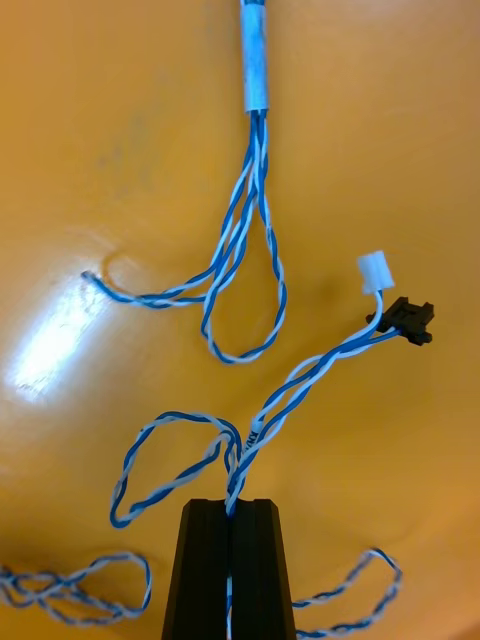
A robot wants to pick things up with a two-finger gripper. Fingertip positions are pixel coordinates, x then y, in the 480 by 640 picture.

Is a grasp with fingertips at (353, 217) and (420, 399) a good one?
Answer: Yes

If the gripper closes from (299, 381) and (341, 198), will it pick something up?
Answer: No

